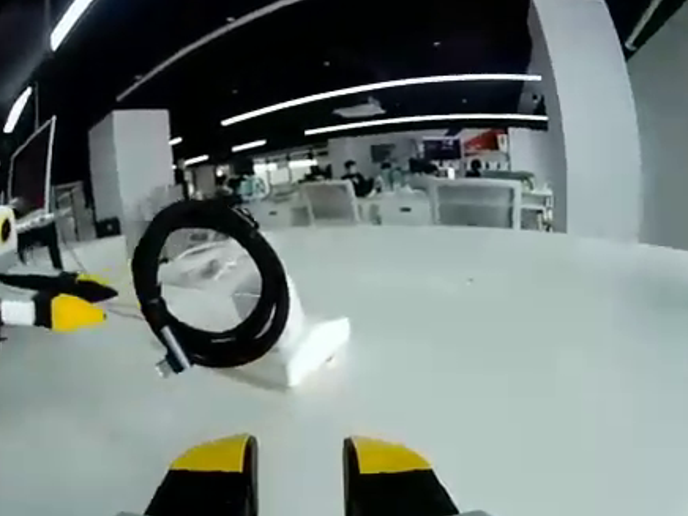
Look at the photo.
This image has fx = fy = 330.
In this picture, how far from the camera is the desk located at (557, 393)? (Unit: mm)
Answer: Roughly 190 mm
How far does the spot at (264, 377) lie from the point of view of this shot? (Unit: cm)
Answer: Roughly 23.4 cm
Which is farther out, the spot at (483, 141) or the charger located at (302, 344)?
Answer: The spot at (483, 141)
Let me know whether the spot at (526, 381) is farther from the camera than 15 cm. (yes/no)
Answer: Yes
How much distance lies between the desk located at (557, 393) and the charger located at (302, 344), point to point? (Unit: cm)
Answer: Roughly 19.3 cm
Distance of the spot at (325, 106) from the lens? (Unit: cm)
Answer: Roughly 507.7 cm
